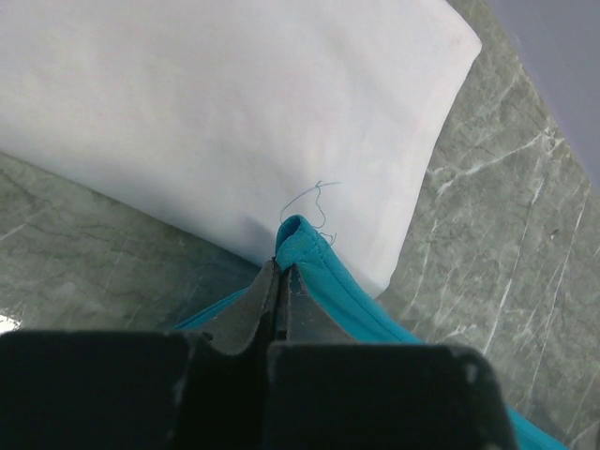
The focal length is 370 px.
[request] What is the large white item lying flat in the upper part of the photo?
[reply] A piece of white fabric
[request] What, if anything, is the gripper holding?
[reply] A piece of teal fabric
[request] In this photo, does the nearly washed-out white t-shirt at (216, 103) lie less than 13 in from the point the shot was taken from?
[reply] Yes
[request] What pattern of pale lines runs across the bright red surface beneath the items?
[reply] The surface is not bright red; it is greyish green with pale, marble-like veins.
